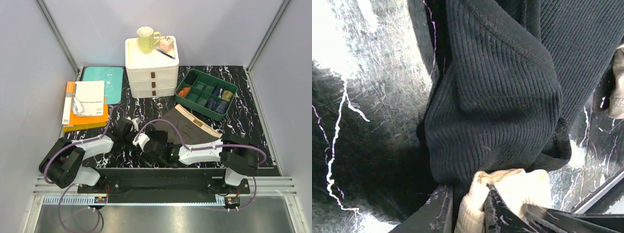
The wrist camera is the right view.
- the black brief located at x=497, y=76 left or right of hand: Right.
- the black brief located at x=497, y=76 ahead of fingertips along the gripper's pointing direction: 0.6 inches.
